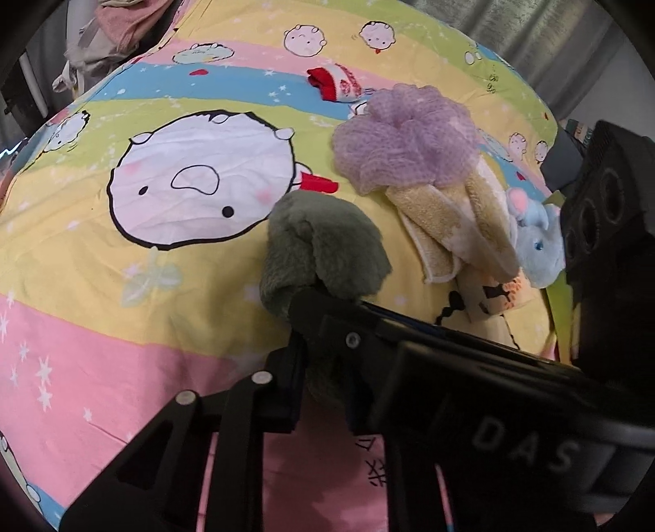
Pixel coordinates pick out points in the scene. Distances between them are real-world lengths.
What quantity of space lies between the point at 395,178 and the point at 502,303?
0.387 feet

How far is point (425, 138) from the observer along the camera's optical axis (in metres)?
0.144

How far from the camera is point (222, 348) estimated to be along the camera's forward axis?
110 millimetres

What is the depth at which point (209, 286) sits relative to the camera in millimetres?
121

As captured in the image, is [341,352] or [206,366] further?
[206,366]

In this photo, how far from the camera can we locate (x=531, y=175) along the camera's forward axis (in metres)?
0.448

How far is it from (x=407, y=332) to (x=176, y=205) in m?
0.150

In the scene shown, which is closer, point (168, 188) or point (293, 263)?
point (293, 263)

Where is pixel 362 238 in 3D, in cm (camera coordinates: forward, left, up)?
(10.6, -1.5, 1.3)

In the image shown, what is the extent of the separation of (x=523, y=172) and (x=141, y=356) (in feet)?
2.140

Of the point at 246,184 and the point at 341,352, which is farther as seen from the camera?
the point at 246,184

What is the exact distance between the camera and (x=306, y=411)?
0.345ft

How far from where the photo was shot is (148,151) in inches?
5.72

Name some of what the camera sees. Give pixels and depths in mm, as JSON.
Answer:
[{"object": "green cloth", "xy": [319, 250], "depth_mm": 104}, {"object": "purple loofah", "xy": [405, 139], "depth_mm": 149}, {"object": "folded yellow towel", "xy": [455, 229], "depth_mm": 148}]

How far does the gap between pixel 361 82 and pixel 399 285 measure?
13.09 inches

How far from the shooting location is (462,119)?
15.3cm

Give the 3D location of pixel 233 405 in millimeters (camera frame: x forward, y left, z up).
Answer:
(64, 29, -41)

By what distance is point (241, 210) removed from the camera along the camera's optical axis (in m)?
0.149
